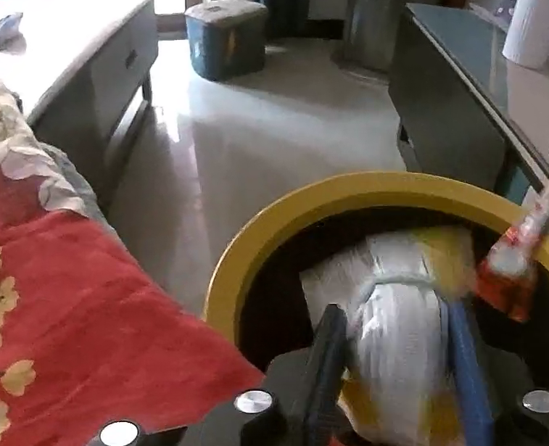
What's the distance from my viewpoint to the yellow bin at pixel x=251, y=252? That's 29.5 cm.
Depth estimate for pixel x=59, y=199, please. I'd estimate 24.2 cm.
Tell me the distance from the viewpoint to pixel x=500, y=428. About 6.5 cm from the camera.
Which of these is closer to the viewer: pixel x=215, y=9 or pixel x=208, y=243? Pixel x=208, y=243 is nearer.
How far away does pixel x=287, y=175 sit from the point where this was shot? Roughly 121.1 cm.
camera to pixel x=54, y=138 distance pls About 73.7 cm from the camera.
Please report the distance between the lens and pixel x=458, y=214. I'd estimate 33.6 cm.
